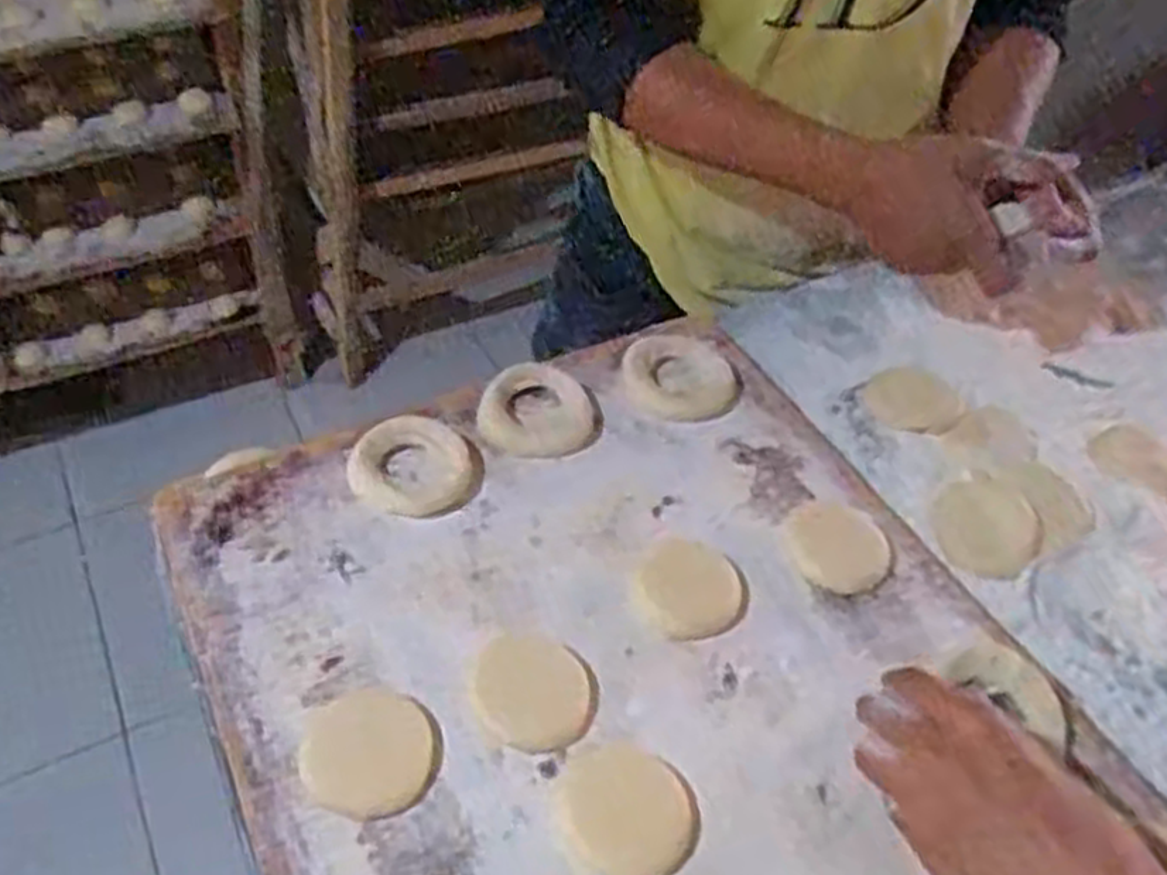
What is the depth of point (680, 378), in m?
0.735
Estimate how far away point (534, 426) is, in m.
0.708
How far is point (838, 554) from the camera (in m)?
0.646
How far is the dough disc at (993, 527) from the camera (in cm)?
68.6
